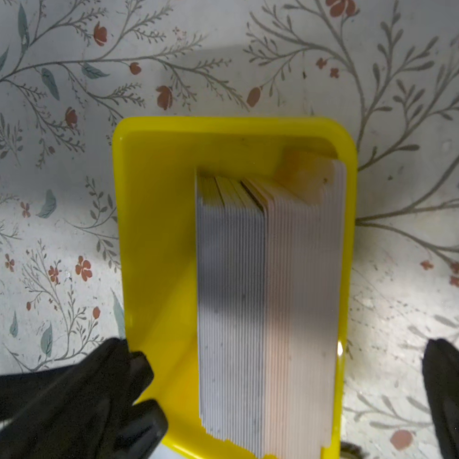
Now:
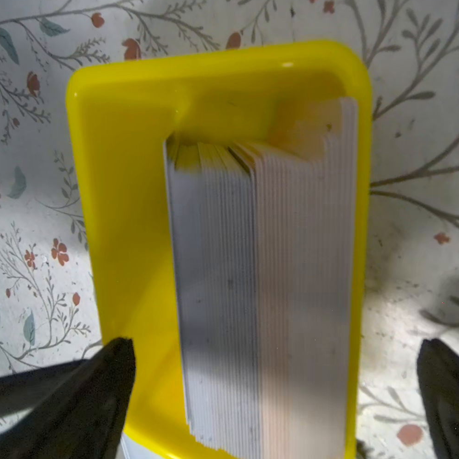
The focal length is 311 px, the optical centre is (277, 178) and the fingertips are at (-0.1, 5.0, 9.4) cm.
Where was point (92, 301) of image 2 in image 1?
[111, 315]
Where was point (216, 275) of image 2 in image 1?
[232, 290]
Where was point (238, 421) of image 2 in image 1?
[244, 415]
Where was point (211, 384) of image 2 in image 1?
[222, 382]
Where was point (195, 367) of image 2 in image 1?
[209, 368]
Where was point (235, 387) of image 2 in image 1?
[242, 385]
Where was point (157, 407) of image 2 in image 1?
[169, 405]
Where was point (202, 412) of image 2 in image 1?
[213, 406]
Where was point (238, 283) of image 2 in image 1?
[250, 298]
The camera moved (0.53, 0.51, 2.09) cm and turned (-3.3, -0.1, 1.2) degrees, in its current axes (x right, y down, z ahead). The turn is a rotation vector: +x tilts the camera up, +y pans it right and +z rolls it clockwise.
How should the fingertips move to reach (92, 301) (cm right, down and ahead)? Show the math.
Same point in image 1: (111, 315)
Lens distortion: small
With the camera's turn undone = (111, 315) rotated by (3.3, 0.1, -1.2) degrees = (118, 297)
Shift in x = 118 - 92 = 26 px
Pixels from centre = 118 - 277 = -159 px
Depth = (focal length × move right - pixels from centre × move ahead) / shift = (311 × 0.53 - (-159) × 2.09) / 26 = (164.83 - (-332.31)) / 26 = 497.14 / 26 = 19.1 cm
Right of the camera ≈ -11.4 cm
Down from the camera ≈ 7.1 cm
From the fingertips = (right, down, depth) - fingertips = (-11.4, 7.1, 19.1) - (-0.1, 5.0, 9.4) = (-11.3, 2.1, 9.7) cm
Would closing now pinch that exact spot? no
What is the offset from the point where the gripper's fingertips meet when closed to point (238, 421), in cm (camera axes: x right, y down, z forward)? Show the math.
Same point in image 1: (244, 415)
Lens distortion: small
With the camera's turn undone = (244, 415) rotated by (3.3, 0.1, -1.2) degrees = (250, 388)
Shift in y = 388 - 421 = -33 px
Pixels from centre = 388 - 178 = 210 px
Depth = (focal length × move down - pixels from centre × move ahead) / shift = (311 × 0.51 - 210 × 2.09) / (-33) = (158.61 - 438.9) / (-33) = -280.29 / (-33) = 8.5 cm
Right of the camera ≈ -1.1 cm
Down from the camera ≈ 6.2 cm
From the fingertips = (right, down, depth) - fingertips = (-1.1, 6.2, 8.5) - (-0.1, 5.0, 9.4) = (-1.0, 1.2, -0.9) cm
Would closing now pinch that exact spot? yes
